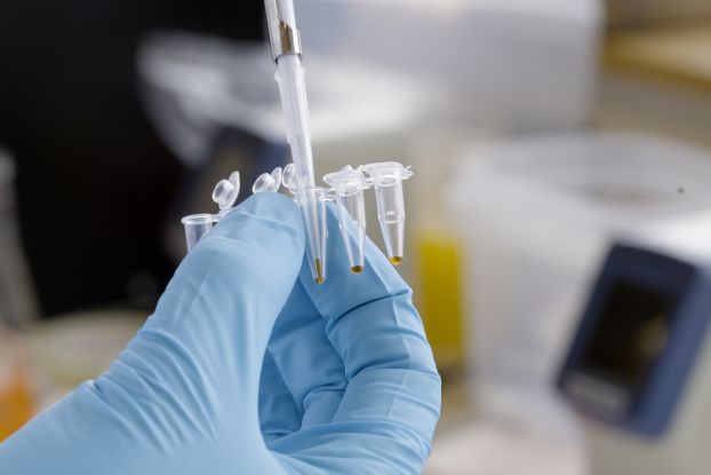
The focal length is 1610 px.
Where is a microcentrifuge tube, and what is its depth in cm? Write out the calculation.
Position in the image: (351, 212)
Opposite edges: (345, 166), (358, 272)
Size in the image = √((358 − 345)² + (272 − 166)²) = 107 px
Real size ≈ 2.1 cm
Distance = focal length × real size / size in the image = 1610 × 2.1 / 107 = 31.6 cm
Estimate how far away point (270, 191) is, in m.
0.322
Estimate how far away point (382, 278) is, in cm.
32.6
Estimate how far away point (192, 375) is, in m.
0.290
